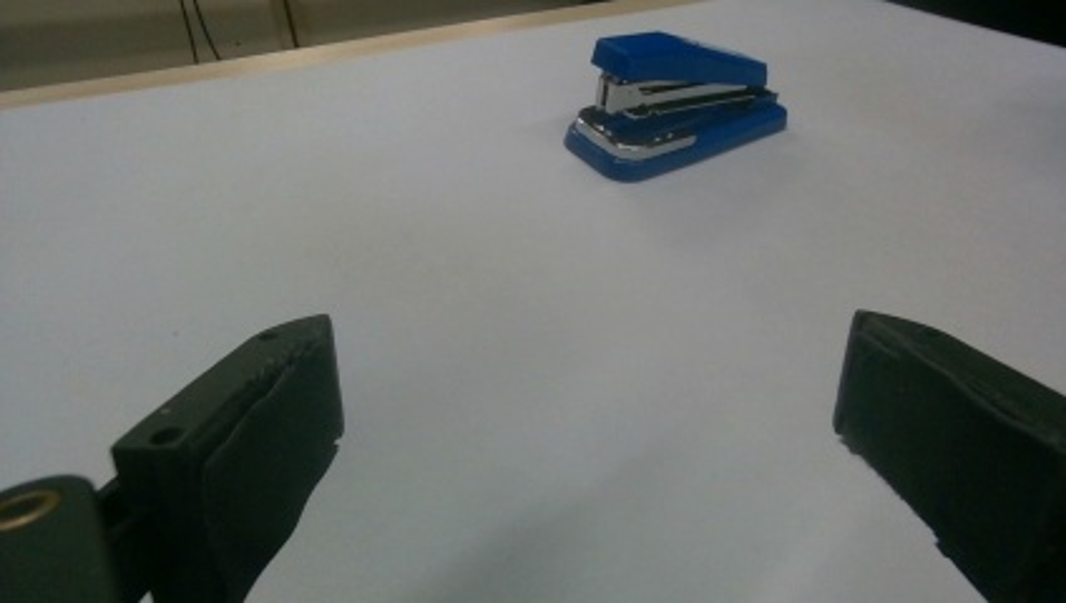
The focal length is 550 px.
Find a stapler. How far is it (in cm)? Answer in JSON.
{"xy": [687, 106], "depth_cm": 28.7}
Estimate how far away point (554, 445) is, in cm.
16.6
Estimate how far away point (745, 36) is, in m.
0.447
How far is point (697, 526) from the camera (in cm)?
14.9
